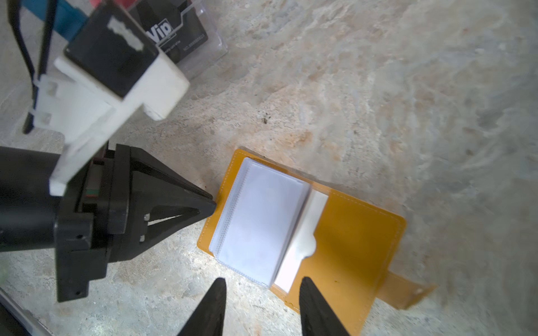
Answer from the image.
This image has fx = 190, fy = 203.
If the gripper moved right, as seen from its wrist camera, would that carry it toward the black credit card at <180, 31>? no
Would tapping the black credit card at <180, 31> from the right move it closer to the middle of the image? no
